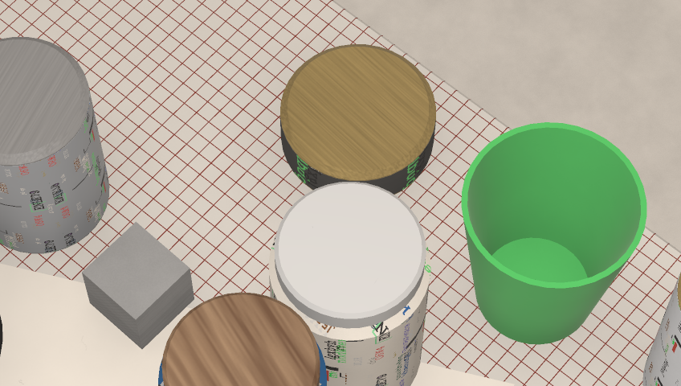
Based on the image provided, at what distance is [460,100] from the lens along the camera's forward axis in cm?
110.5

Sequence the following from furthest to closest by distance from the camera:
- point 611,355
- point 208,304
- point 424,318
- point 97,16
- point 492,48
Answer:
point 492,48 → point 97,16 → point 611,355 → point 424,318 → point 208,304

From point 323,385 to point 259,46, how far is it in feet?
0.928

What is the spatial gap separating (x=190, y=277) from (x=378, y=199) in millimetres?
139

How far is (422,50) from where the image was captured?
196.1cm

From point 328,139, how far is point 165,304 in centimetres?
12.6

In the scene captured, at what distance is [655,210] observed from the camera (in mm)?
1882

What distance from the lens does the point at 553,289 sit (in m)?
0.943

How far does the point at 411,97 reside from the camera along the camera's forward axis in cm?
106.5

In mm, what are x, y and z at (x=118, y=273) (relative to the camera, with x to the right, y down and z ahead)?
(-115, 42, 1010)

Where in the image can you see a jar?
(356, 281)

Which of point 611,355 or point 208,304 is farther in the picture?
point 611,355

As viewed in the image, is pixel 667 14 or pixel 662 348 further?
pixel 667 14

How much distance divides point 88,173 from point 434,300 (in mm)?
196

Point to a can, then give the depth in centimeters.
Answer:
(357, 119), 105.8 centimeters

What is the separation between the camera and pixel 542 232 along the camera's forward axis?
3.467 feet

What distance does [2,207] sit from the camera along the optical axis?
3.309ft

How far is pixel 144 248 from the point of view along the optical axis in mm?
1017

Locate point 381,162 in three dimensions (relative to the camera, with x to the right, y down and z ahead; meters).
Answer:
(0.022, -0.017, 1.047)
